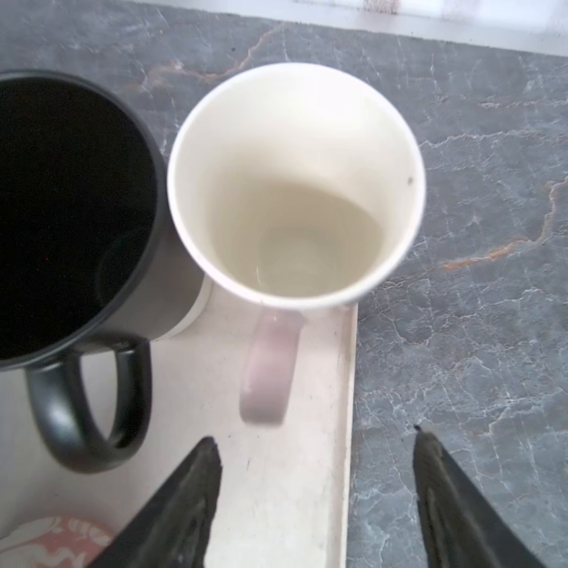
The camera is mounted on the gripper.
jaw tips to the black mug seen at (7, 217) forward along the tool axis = 6.1 centimetres
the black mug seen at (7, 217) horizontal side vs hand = left
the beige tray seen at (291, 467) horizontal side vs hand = left
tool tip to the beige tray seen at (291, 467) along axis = 5.0 centimetres
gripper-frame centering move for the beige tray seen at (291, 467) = 1.1 centimetres to the left, 7.9 centimetres down
